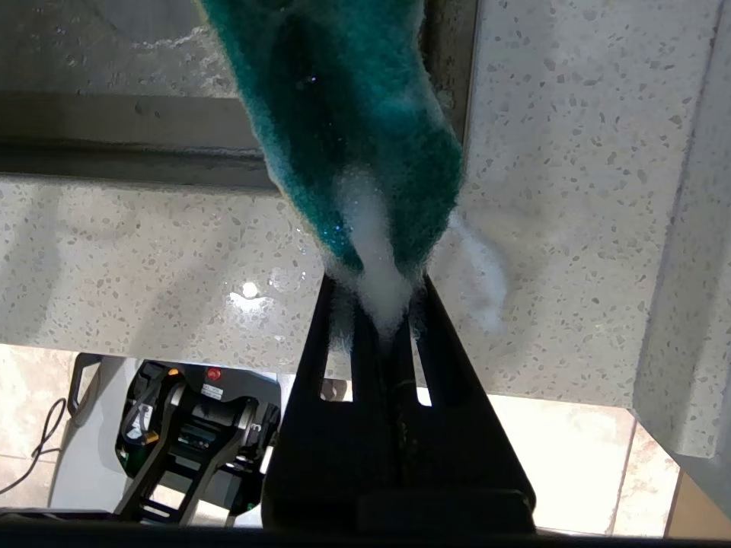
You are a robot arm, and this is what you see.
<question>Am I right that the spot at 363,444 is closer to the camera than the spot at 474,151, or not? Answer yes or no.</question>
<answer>Yes</answer>
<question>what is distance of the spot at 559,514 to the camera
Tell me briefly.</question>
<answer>It's about 48.7in away.</answer>
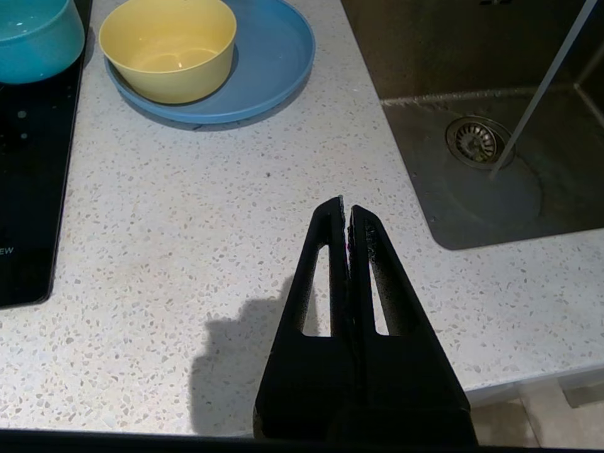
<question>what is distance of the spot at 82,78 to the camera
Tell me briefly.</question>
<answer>It's about 15.3in away.</answer>
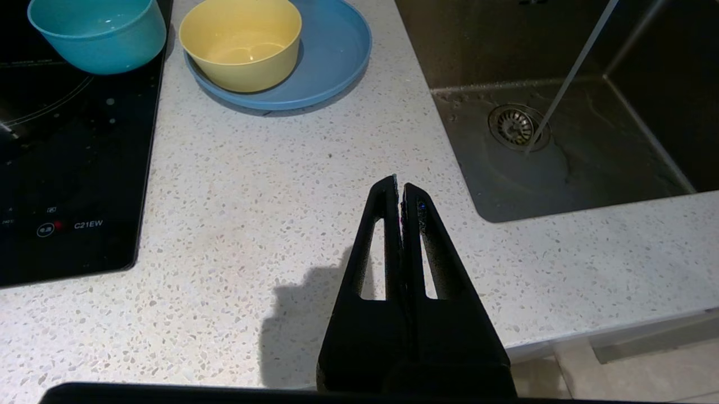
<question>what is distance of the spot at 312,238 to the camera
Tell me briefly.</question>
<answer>It's about 11.7in away.</answer>
